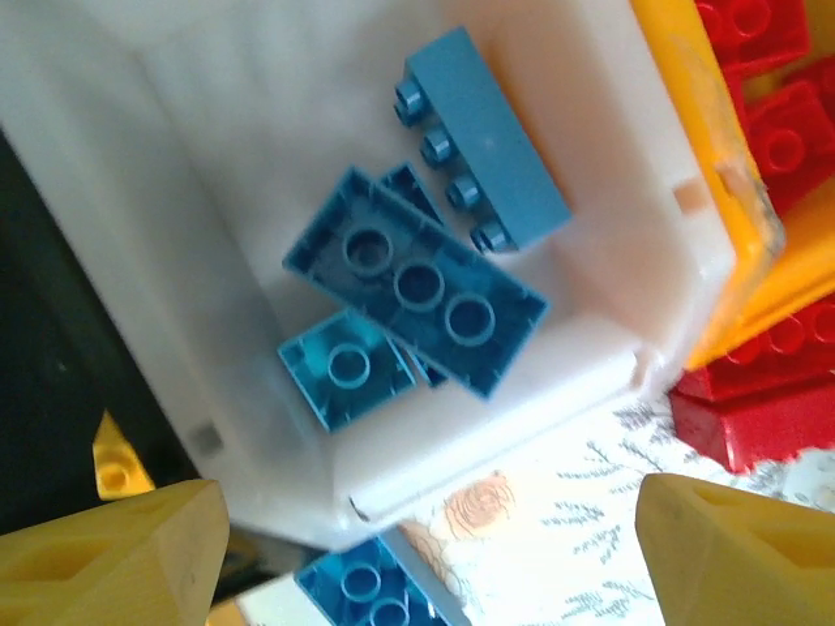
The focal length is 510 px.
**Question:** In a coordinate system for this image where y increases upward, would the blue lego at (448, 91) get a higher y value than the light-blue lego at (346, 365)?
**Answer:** Yes.

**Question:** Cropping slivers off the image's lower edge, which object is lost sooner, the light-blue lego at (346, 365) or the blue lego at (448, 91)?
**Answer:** The light-blue lego.

